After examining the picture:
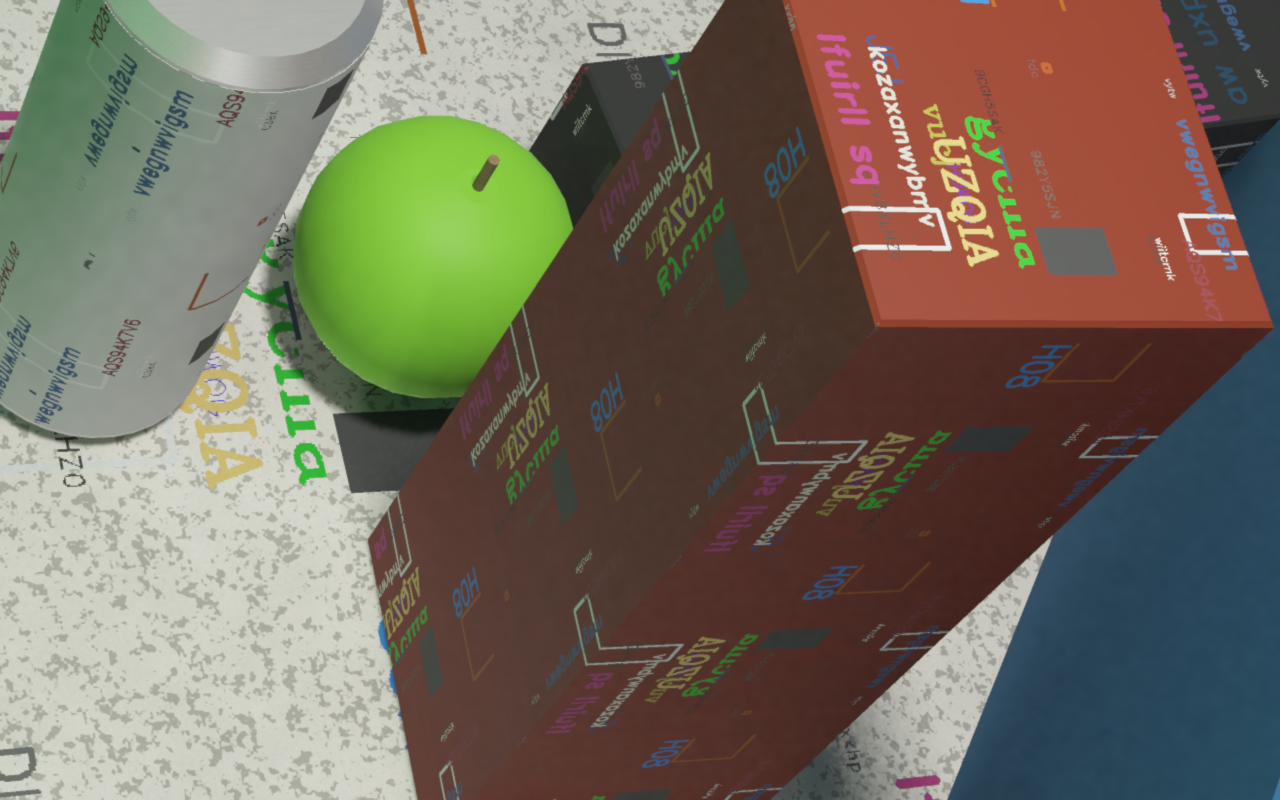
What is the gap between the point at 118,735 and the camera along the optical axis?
0.58m

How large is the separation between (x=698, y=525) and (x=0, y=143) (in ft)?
0.75

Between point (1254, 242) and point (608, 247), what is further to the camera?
point (1254, 242)

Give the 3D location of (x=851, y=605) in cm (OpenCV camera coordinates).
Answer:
(3.7, 3.6, 52.7)

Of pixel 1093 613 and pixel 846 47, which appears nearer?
pixel 846 47

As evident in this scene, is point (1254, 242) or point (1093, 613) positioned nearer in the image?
point (1093, 613)

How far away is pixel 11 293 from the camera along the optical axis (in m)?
0.58

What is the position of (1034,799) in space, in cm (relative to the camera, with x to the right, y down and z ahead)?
(7.8, 7.9, 58.7)

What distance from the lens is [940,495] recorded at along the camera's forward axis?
49.1cm

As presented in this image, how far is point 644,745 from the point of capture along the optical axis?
0.57 metres

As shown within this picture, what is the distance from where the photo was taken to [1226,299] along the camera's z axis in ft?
1.50

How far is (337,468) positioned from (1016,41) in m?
0.22

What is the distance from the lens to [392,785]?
1.972 ft

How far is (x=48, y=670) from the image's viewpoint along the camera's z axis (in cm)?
58.5

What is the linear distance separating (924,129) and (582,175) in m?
0.21

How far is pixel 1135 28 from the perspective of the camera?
1.578 feet

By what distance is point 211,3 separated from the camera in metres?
0.51

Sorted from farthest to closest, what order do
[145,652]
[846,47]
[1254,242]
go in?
[1254,242] → [145,652] → [846,47]

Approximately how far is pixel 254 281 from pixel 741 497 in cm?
20.5

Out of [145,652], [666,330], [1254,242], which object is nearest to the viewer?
[666,330]

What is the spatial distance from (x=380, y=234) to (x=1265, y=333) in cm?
21.0

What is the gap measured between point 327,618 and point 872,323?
0.705ft

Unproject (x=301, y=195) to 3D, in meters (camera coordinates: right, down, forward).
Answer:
(-0.075, -0.046, 0.664)
